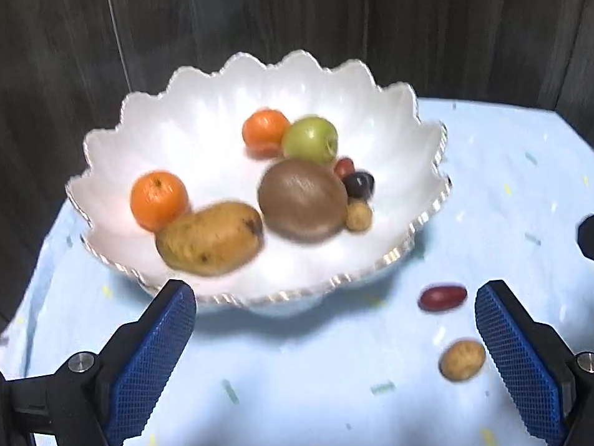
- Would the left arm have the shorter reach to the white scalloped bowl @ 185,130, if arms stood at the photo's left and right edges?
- yes
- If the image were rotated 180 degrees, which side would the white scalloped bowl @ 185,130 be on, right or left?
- right
